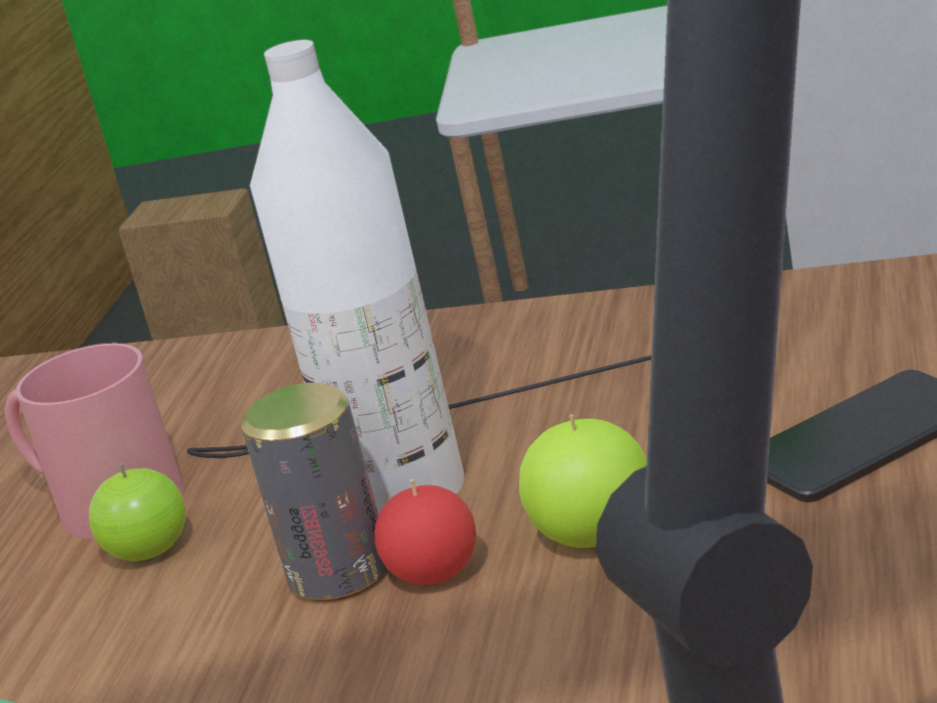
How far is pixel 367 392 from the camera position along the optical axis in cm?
110.9

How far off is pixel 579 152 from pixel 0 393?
94.88 inches

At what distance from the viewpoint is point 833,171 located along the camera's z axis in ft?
7.907

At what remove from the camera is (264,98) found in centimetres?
422.5

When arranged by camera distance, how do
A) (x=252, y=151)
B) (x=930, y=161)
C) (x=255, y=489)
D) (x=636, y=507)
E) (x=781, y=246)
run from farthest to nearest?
1. (x=252, y=151)
2. (x=930, y=161)
3. (x=255, y=489)
4. (x=636, y=507)
5. (x=781, y=246)

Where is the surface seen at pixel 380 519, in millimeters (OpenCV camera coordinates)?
(-53, 102, 1063)

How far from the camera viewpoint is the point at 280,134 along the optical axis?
1.058m

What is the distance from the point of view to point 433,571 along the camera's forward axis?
105.1 centimetres

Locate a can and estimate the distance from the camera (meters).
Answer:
(314, 490), 1.043 meters

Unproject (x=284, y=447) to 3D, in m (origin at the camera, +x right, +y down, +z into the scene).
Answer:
(-0.108, 0.056, 1.030)

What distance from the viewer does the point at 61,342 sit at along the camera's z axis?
3269mm

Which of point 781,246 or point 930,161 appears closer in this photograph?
point 781,246

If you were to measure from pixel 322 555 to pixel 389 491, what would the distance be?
9.2 centimetres

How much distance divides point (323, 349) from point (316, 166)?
119 millimetres

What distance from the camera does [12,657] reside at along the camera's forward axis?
1.098 metres

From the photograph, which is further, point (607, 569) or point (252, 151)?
point (252, 151)

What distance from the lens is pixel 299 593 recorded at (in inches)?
42.70

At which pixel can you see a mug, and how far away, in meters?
(89, 426), 1.175 meters

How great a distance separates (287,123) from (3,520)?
40.2cm
